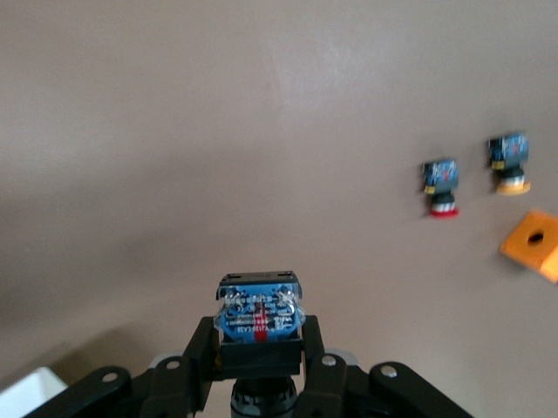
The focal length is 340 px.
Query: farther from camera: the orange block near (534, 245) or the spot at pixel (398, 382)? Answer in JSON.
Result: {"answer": "orange block near (534, 245)"}
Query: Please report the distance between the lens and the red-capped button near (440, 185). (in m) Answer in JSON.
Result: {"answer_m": 0.44}
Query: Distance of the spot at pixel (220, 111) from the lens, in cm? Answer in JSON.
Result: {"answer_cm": 42}
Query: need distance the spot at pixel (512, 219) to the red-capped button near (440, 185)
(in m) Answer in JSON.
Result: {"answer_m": 0.15}
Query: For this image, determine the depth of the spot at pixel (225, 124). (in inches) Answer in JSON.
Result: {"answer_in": 17}
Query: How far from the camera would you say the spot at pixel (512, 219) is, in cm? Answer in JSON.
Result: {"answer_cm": 49}
